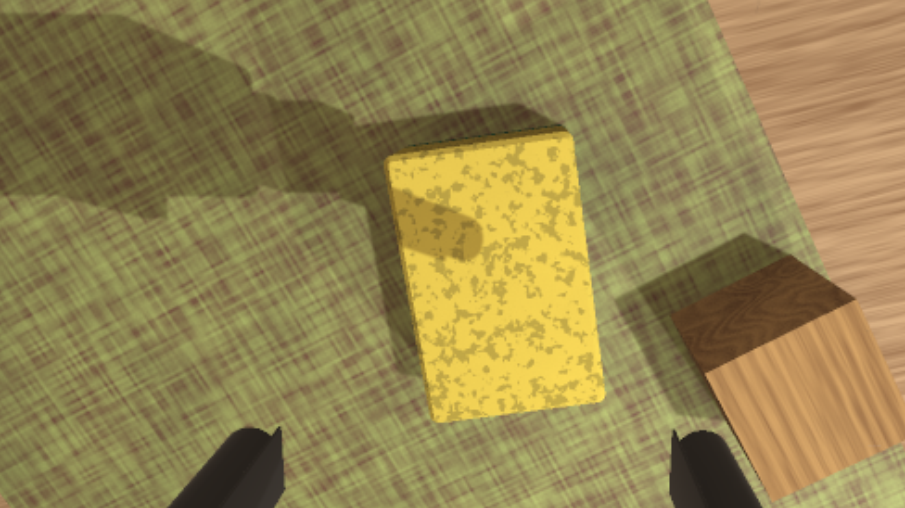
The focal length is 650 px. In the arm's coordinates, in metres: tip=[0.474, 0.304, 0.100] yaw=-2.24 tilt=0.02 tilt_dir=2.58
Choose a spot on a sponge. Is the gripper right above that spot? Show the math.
Sponge: at (497, 273)
Spot straight below the gripper: (499, 290)
Gap right in the picture ~ -0.001 m
Gap up in the picture ~ 0.007 m
Picture right, in the arm's axes = (cos(yaw), sin(yaw)) = (cos(-2.24), sin(-2.24)) = (-0.620, -0.784)
Picture up, in the arm's axes = (-sin(yaw), cos(yaw)) = (0.784, -0.620)
Move = gap right * picture right + gap up * picture up = -0.001 * (-0.620, -0.784) + 0.007 * (0.784, -0.620) = (0.006, -0.004) m
New position = tip + move = (0.474, 0.304) + (0.006, -0.004) = (0.480, 0.300) m
Length of the move = sqrt(0.006**2 + (-0.004)**2) = 0.007 m
Lined up (within 0.02 m)? 0.007 < 0.02, so yes
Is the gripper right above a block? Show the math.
Block: at (794, 375)
Spot straight below the gripper: (499, 290)
Gap right in the picture ~ 0.102 m
Gap up in the picture ~ -0.023 m
Picture right, in the arm's axes = (cos(yaw), sin(yaw)) = (cos(-2.24), sin(-2.24)) = (-0.620, -0.784)
Picture up, in the arm's axes = (-sin(yaw), cos(yaw)) = (0.784, -0.620)
Move = gap right * picture right + gap up * picture up = 0.102 * (-0.620, -0.784) + (-0.023) * (0.784, -0.620) = (-0.081, -0.066) m
New position = tip + move = (0.474, 0.304) + (-0.081, -0.066) = (0.393, 0.238) m
Length of the move = sqrt((-0.081)**2 + (-0.066)**2) = 0.104 m
Lined up (within 0.02 m)? 0.104 >= 0.02, so no
